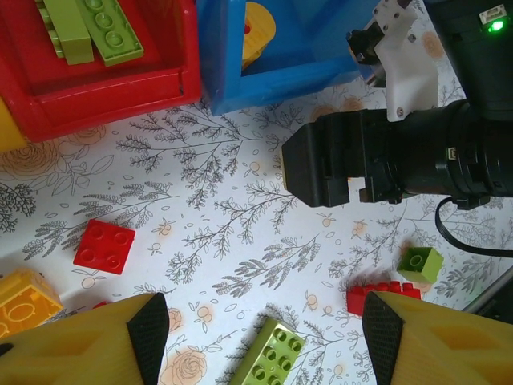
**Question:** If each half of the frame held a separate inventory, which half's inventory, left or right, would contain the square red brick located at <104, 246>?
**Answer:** Left.

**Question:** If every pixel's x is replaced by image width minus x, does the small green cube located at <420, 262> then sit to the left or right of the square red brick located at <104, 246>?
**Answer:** Left.

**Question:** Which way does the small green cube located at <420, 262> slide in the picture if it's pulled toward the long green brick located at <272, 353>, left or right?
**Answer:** Left.

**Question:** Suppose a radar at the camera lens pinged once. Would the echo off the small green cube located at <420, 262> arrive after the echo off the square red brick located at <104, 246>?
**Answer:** Yes.

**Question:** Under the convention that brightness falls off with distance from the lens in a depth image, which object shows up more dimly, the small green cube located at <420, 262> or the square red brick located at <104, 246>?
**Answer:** The small green cube.

